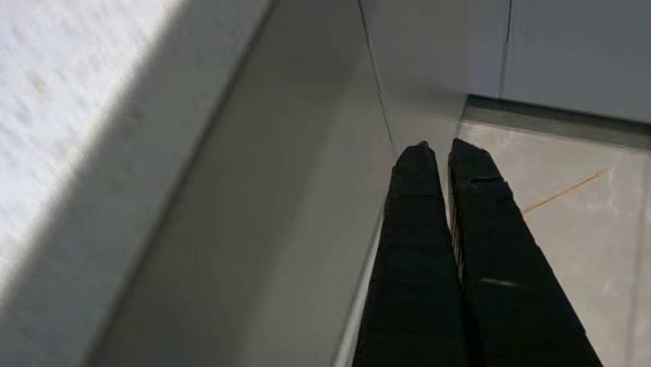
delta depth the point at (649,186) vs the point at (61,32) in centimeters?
72.4
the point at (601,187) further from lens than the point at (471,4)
yes
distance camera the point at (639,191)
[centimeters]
89.6
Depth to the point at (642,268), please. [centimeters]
84.3
